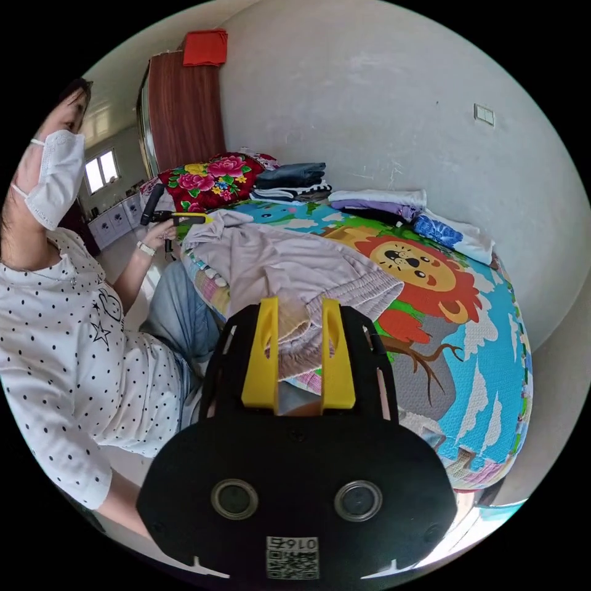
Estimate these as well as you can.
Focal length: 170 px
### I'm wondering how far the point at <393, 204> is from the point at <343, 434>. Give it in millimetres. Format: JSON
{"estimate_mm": 1050}

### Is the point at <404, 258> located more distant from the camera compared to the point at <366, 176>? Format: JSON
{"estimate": false}

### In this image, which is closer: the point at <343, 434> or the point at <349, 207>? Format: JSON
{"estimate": "point at <343, 434>"}

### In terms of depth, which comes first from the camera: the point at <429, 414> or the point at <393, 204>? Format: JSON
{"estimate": "point at <429, 414>"}

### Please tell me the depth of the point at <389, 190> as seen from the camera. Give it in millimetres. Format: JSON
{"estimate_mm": 1017}

